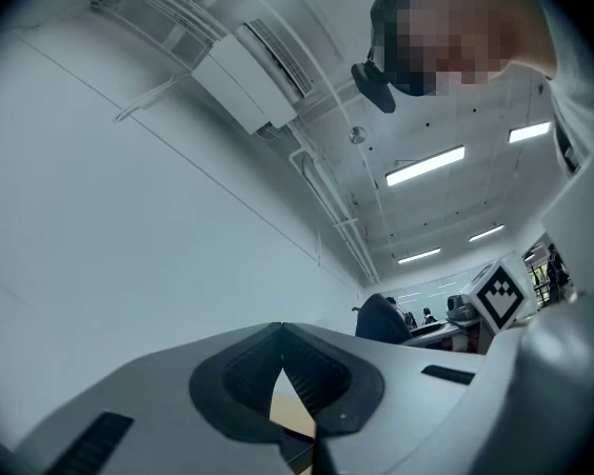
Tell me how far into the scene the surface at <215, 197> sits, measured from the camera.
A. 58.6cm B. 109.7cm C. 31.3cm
B
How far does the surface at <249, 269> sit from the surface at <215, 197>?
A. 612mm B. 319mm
A
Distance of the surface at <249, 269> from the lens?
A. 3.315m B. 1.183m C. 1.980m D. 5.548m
B
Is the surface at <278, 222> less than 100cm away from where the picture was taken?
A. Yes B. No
B
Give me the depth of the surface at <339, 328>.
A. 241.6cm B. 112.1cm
A
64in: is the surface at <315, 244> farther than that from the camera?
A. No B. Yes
B
